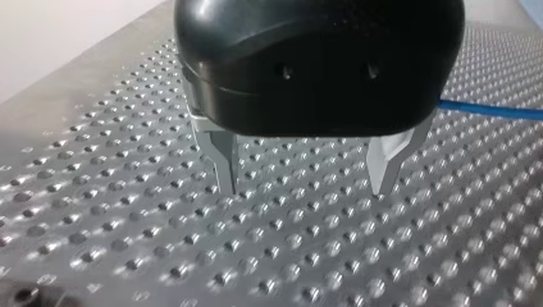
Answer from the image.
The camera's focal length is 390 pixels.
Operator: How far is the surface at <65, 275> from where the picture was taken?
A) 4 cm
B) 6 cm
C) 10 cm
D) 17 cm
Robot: D
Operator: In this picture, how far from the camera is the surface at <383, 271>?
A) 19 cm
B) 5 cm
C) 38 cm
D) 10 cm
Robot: A
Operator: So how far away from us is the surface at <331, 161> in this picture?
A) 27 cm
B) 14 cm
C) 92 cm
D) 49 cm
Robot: A
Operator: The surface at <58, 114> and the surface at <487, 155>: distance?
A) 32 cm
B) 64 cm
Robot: A
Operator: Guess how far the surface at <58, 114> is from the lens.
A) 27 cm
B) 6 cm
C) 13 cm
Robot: A
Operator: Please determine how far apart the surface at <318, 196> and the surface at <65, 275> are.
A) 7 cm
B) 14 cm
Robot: B
